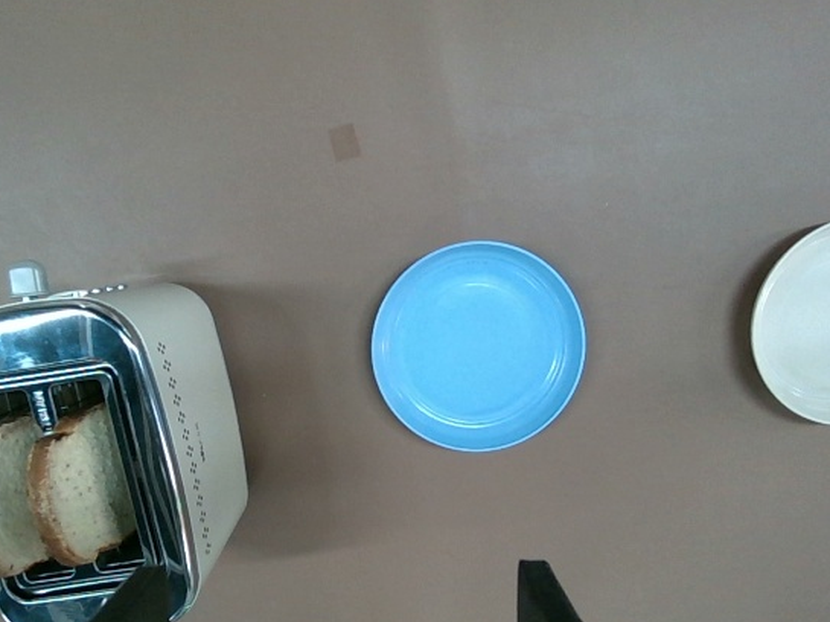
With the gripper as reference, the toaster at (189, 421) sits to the left.
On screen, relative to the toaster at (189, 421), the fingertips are lower.
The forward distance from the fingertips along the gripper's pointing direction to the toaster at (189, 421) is 28.0 cm.
